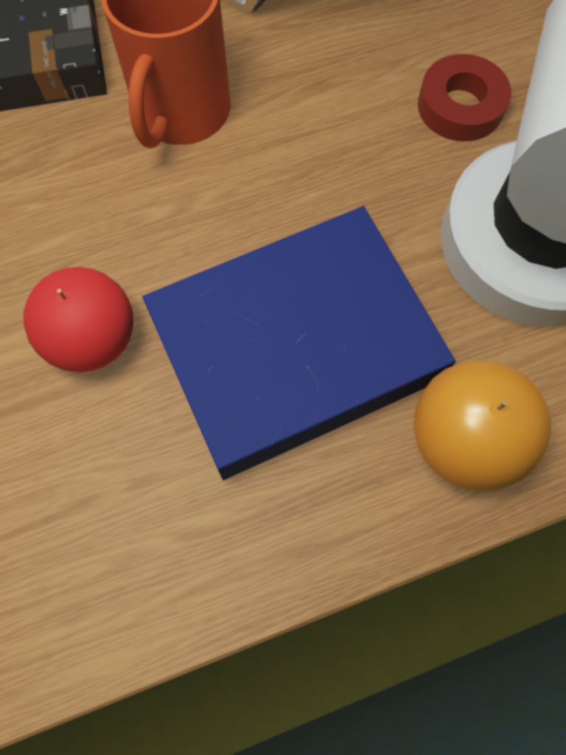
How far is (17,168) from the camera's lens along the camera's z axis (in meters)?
0.51

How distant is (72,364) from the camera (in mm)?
411

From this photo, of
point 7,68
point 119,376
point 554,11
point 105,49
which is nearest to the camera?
point 554,11

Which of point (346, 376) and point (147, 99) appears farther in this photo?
point (147, 99)

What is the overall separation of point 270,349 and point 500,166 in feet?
0.70

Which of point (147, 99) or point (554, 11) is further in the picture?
point (147, 99)

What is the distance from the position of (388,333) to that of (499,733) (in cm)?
39.1

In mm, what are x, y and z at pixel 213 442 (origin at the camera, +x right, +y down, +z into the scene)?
(-42, 39, 395)

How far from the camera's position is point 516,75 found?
0.54 meters

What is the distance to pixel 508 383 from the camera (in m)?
0.37

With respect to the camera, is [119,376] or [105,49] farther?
[105,49]

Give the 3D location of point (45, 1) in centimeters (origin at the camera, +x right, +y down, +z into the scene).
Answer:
(-18.7, -29.6, 51.7)

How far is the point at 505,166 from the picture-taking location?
463 mm

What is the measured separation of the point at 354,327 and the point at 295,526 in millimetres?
132

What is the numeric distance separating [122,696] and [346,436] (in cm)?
20.7

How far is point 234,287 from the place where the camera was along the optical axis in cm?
42.9

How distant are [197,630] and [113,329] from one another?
0.623 ft

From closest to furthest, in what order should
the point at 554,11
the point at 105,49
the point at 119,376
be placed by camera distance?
1. the point at 554,11
2. the point at 119,376
3. the point at 105,49

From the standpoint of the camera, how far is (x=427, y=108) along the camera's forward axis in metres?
0.51

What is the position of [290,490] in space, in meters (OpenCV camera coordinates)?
(0.005, 0.073, 0.423)

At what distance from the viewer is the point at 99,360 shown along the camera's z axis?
41.4cm

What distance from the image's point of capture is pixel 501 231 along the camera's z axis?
1.450 feet

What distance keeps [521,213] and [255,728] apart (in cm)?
88.1
